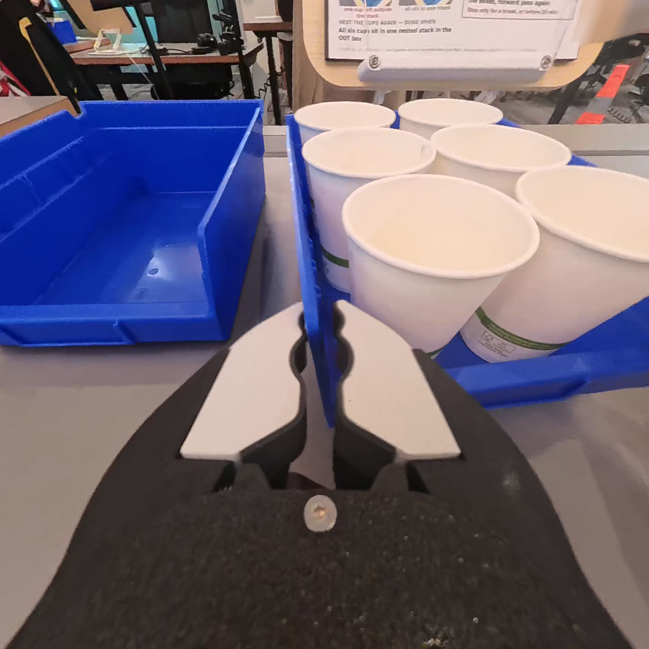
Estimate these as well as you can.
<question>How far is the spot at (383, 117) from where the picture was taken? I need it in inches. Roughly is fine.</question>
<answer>10</answer>
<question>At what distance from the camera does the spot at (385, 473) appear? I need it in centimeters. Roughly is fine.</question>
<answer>6</answer>
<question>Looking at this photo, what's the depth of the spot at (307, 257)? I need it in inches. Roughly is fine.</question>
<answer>5</answer>
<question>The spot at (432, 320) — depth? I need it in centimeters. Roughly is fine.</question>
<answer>13</answer>
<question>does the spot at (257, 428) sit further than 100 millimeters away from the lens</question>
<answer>No.</answer>
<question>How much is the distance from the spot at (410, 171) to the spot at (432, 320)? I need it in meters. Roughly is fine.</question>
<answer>0.09</answer>
